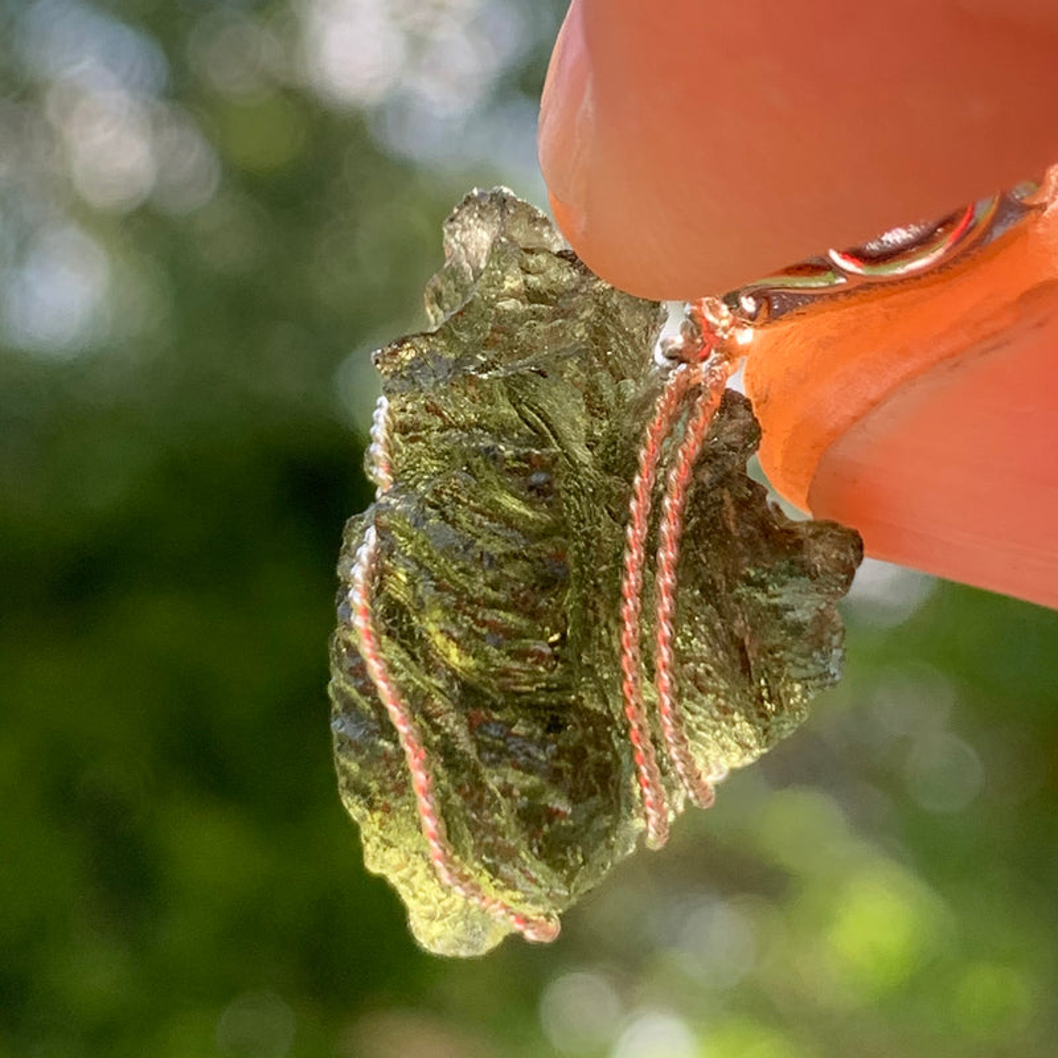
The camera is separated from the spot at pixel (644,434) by 0.065 metres.
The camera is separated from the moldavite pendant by 0.064 metres.
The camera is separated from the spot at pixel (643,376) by 0.068 metres.
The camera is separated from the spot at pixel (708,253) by 0.058 metres.
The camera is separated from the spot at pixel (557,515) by 0.064 metres.
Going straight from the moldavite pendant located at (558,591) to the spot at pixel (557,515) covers 0.003 metres.
